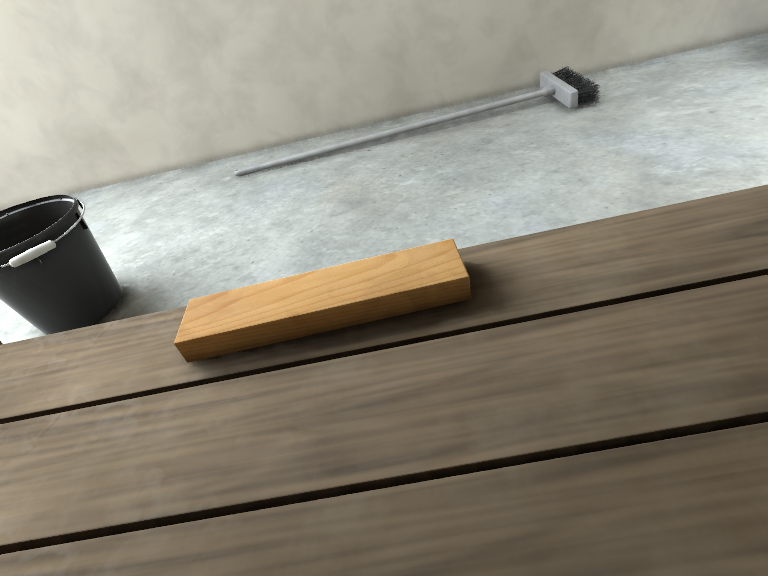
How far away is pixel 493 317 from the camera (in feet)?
1.797

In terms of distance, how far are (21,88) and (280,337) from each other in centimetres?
179.0

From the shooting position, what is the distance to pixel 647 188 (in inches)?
43.51

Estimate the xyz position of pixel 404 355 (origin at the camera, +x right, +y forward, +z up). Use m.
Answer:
(0.024, 0.530, -0.079)

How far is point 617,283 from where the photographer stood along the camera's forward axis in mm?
549

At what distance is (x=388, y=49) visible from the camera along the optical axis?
1668 millimetres

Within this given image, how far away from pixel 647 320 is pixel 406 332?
26.8cm

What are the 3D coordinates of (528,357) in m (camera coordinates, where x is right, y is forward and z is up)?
(0.156, 0.492, -0.075)

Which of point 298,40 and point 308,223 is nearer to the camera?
point 308,223

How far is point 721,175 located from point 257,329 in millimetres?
1136

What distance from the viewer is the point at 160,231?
58.01 inches

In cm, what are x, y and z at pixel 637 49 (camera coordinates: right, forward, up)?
(96.2, 172.8, 90.5)

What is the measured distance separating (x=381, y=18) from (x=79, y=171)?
1.354m

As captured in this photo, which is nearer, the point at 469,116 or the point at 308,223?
the point at 308,223

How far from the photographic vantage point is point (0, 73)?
1627mm

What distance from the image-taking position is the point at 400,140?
1.646 metres

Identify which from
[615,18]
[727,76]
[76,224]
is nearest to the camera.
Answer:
[76,224]

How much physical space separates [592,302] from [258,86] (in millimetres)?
1585

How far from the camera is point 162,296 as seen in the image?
1176 mm

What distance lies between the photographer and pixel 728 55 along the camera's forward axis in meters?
1.630

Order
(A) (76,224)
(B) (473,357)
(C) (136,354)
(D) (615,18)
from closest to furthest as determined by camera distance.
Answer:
(B) (473,357)
(C) (136,354)
(A) (76,224)
(D) (615,18)

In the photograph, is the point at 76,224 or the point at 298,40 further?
the point at 298,40

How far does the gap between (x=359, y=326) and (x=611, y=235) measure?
36.4 cm
